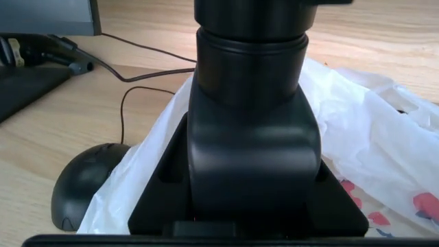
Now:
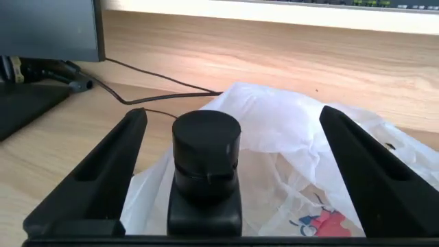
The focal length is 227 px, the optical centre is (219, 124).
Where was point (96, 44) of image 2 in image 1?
[90, 17]
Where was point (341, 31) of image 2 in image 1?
out of view
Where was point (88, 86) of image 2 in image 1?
[88, 68]
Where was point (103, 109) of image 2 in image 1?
[104, 89]
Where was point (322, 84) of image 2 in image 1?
[332, 56]
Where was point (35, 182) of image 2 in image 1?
[35, 159]
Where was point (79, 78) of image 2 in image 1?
[79, 59]
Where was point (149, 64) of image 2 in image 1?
[149, 43]
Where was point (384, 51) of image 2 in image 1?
[401, 15]
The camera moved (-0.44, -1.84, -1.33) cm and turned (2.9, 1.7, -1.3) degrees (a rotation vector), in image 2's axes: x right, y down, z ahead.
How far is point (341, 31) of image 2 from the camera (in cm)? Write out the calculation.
Same point in image 1: out of view, so can't triangulate
Depth by eye ≈ 34.7 cm
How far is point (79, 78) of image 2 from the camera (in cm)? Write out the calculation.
Same point in image 1: (79, 59)
Lens distortion: small
With the camera's turn undone = (79, 59) rotated by (-2.9, -1.7, 1.3) degrees = (73, 67)
Shift in y = 67 - 78 = -11 px
Pixels from centre = 67 - 124 = -57 px
Depth = (focal length × move down - pixels from centre × move ahead) / shift = (227 × (-1.84) - (-57) × (-1.33)) / (-11) = (-417.68 - 75.81) / (-11) = -493.49 / (-11) = 44.9 cm
